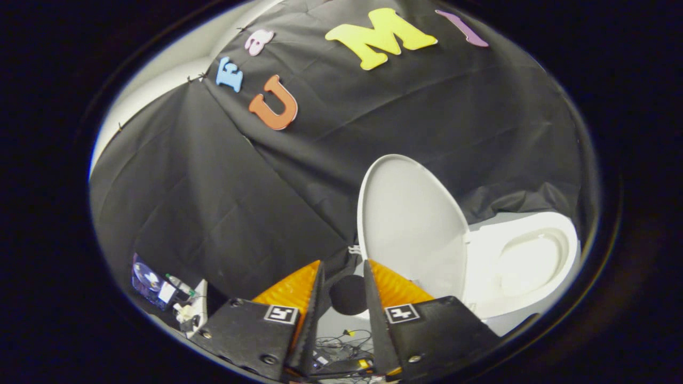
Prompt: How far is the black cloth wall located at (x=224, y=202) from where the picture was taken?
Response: About 73.7 centimeters.

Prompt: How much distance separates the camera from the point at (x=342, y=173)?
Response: About 100.4 centimeters.

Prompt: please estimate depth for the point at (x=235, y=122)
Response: About 75.4 centimeters.

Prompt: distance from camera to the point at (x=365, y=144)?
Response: About 82.9 centimeters.

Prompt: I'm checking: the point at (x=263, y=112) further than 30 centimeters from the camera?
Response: Yes.

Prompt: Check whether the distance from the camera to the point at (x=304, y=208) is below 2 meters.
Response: Yes.

